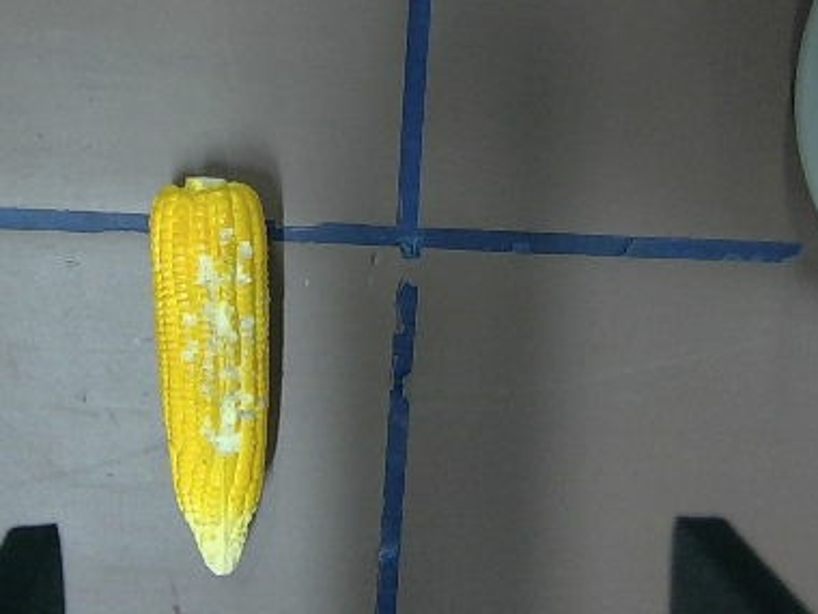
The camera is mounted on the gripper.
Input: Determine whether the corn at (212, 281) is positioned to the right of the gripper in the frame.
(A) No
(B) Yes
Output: A
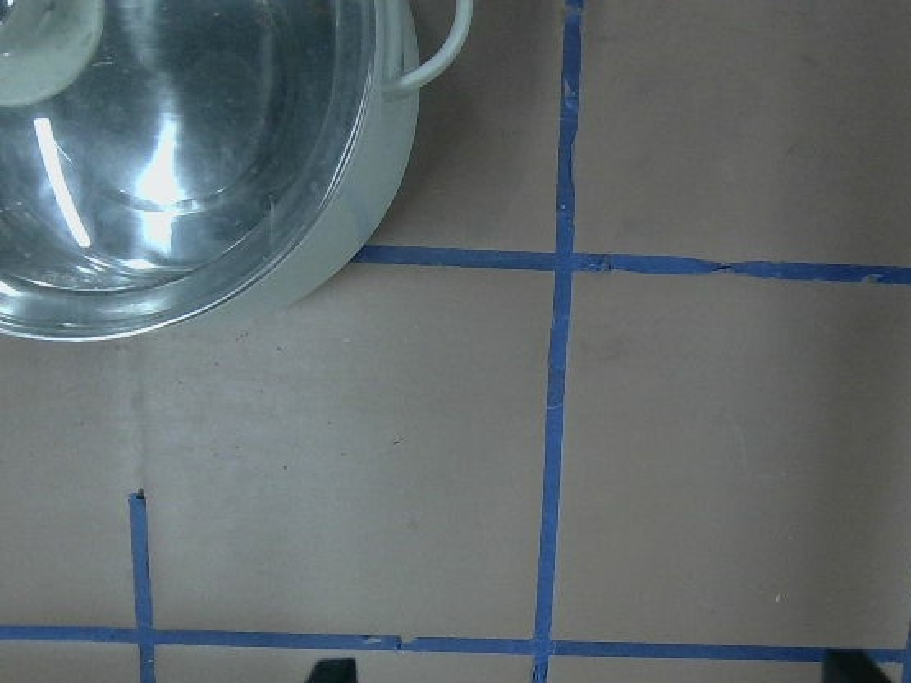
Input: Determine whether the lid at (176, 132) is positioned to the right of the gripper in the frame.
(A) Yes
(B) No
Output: B
